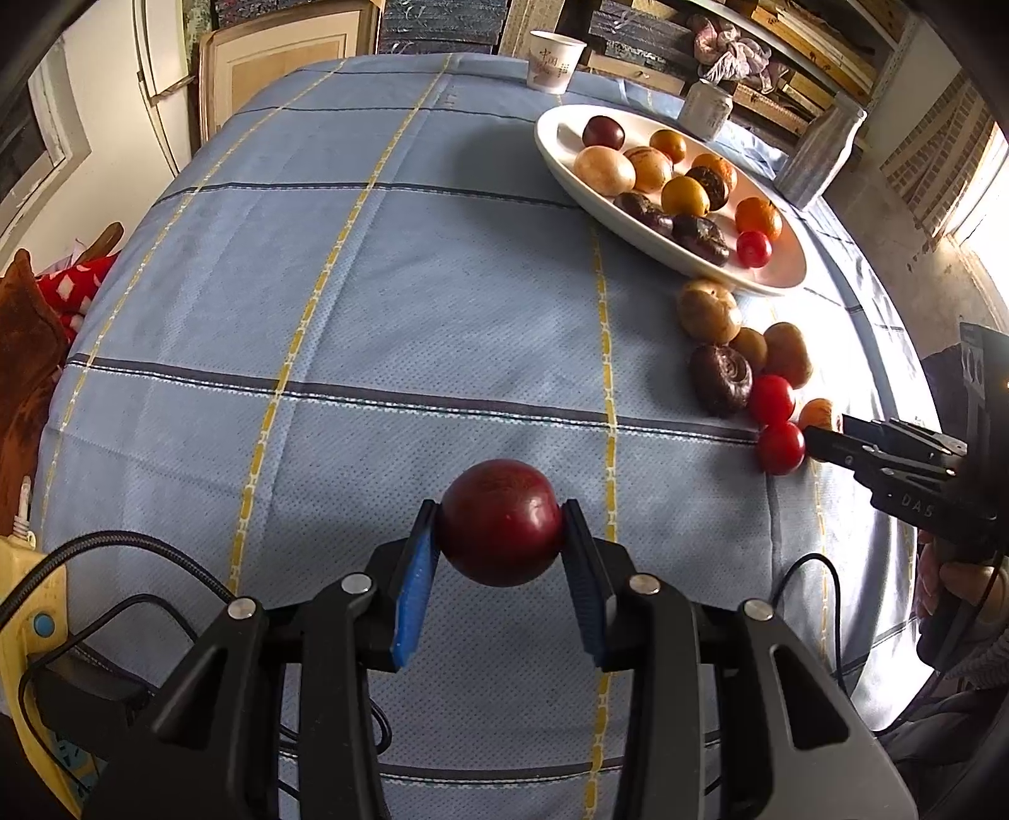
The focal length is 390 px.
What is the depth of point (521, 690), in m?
0.12
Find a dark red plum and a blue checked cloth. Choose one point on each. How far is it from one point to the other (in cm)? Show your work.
Dark red plum: at (500, 522), depth ≈ 10.2 cm
Blue checked cloth: at (354, 303), depth ≈ 18.5 cm
Offset across the image ≈ 11.5 cm
Depth offset = 18.5 − 10.2 = 8.3 cm
Total distance = √(offset across the image² + depth offset²) = √(11.5² + 8.3²) = 14.2 cm
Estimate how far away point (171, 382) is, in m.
0.15
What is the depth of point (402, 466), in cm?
15.6
